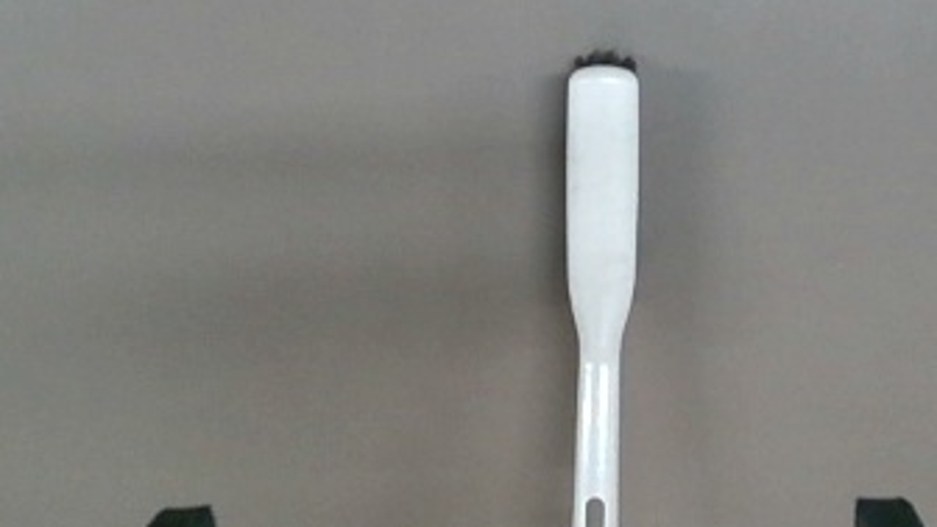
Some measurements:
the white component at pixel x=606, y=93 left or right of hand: Right.
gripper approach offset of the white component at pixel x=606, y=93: 17in.
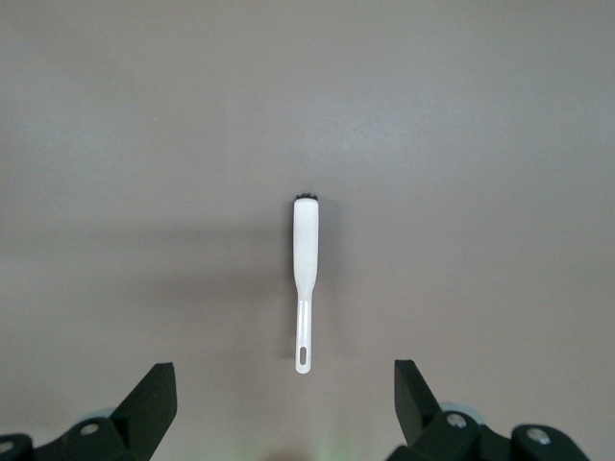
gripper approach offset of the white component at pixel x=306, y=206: 17in.
